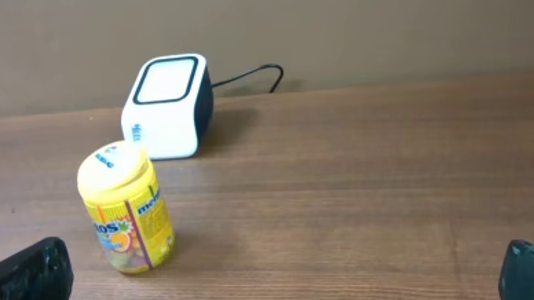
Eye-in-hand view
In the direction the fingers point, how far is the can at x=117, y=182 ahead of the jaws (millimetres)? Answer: 198
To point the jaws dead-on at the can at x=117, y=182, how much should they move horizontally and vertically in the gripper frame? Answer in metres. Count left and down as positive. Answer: (+0.12, +0.12)
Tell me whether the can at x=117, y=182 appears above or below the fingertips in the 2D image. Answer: above
